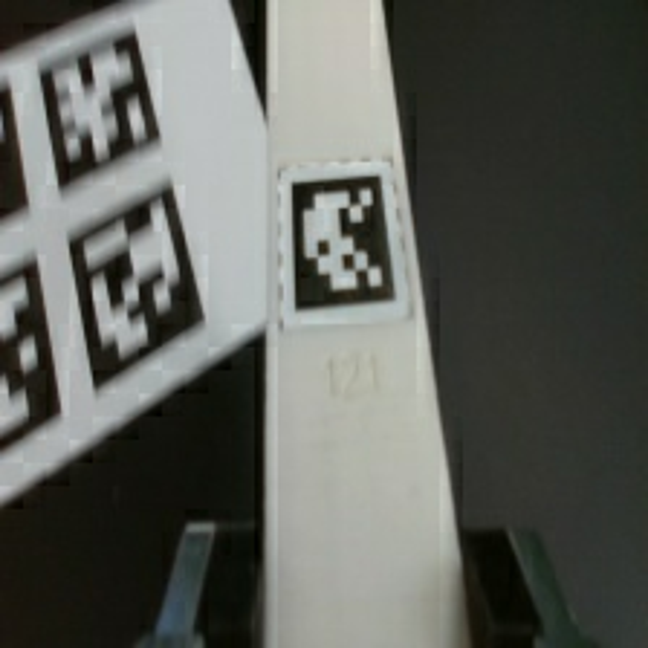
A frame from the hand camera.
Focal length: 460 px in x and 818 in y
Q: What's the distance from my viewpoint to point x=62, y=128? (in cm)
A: 23.1
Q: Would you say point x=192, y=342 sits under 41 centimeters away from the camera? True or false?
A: True
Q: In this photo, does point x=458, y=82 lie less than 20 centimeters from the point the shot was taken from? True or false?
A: False
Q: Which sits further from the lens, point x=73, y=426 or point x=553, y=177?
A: point x=553, y=177
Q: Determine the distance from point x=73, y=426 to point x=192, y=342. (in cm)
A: 5.2
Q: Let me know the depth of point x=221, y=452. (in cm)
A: 19.9
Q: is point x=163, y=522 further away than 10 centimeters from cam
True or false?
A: True
